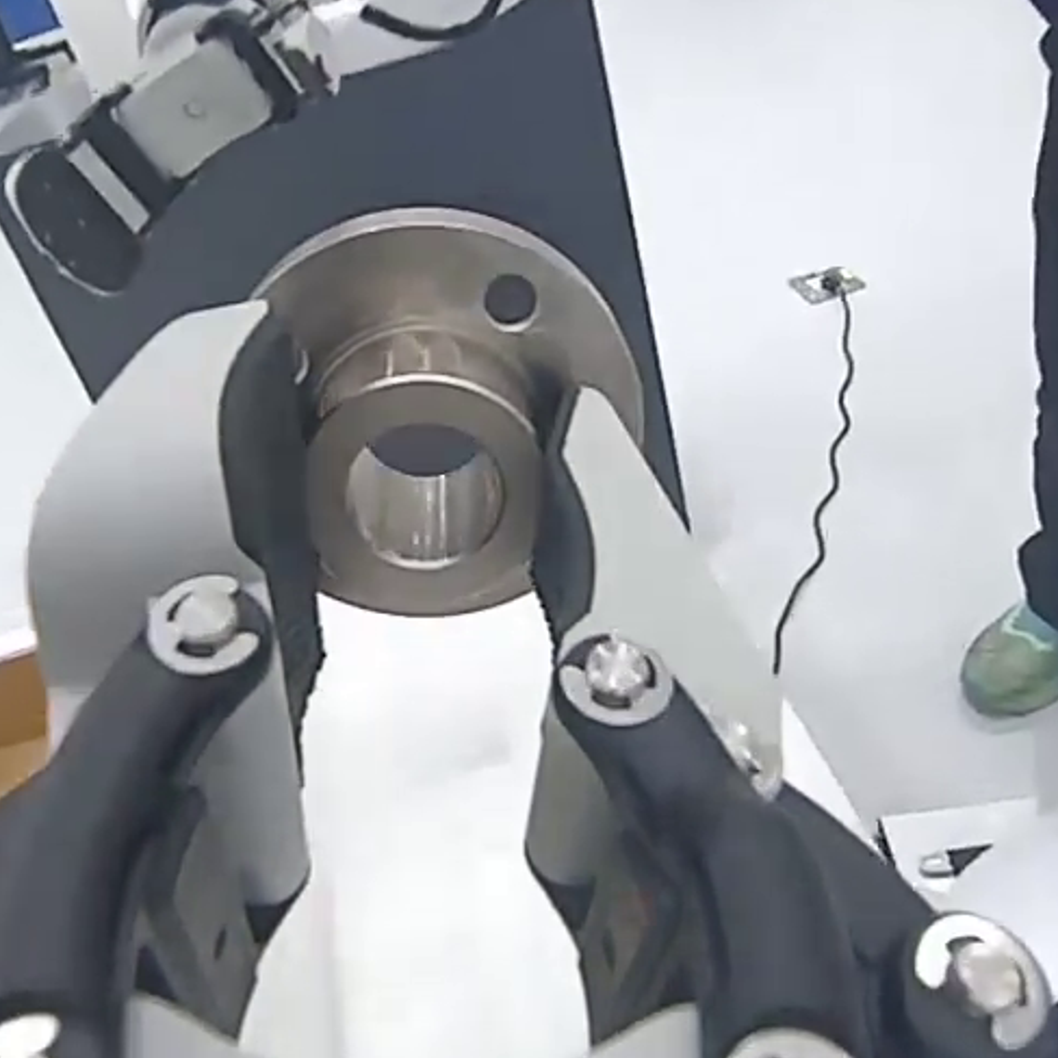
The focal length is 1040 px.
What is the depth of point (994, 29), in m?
3.234
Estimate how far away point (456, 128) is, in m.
1.217
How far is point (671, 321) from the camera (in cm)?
226.3
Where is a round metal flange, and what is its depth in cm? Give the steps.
Location: (439, 330)
Edge pixels: (424, 208), (504, 599)
Size in the image = sqrt((504 - 424)^2 + (599 - 208)^2) = 399 px
Real size: about 5.2 cm
Depth = focal length * real size / size in the image = 1040 * 5.2 / 399 = 13.6 cm
